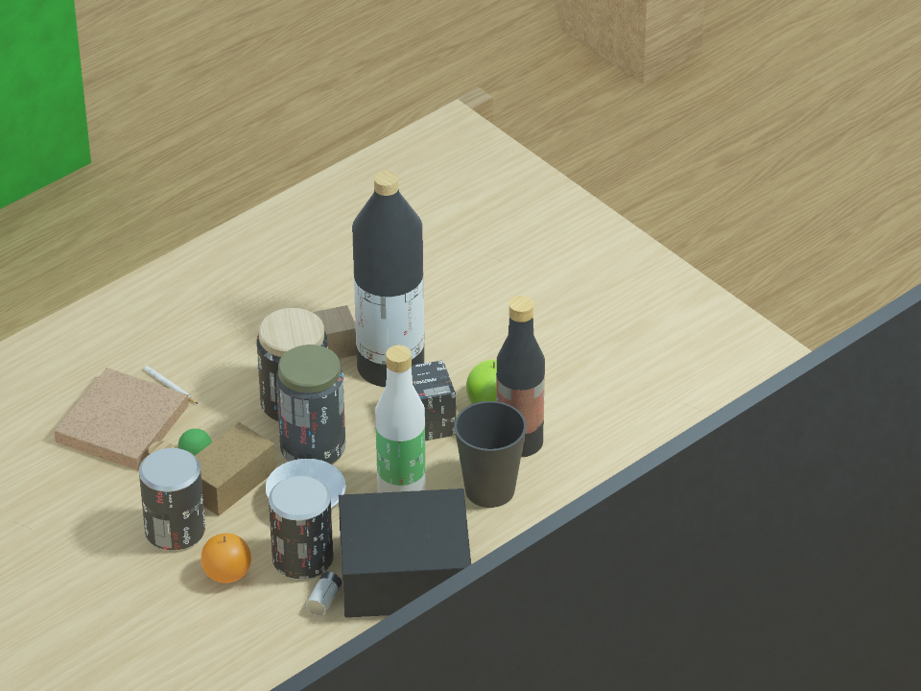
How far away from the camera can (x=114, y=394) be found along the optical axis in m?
4.016

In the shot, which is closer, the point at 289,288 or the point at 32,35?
the point at 289,288

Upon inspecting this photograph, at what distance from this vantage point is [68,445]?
397.4 cm

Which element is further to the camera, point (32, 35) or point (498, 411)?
point (32, 35)

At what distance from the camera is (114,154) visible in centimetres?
576.9

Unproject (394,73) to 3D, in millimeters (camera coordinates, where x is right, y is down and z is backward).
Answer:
(-124, -512, -5946)

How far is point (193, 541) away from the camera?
383.8 centimetres

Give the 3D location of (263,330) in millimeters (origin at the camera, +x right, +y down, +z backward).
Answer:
(-246, -19, -3945)

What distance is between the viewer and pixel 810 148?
577.4 cm

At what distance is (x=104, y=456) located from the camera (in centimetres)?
395.6

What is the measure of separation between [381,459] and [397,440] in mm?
49

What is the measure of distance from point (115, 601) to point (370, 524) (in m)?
0.320

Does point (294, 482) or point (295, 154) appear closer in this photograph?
point (294, 482)

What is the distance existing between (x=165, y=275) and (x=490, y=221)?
0.450m

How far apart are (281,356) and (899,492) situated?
77.9 cm

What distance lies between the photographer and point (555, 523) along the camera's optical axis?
10.993ft

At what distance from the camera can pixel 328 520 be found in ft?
12.347
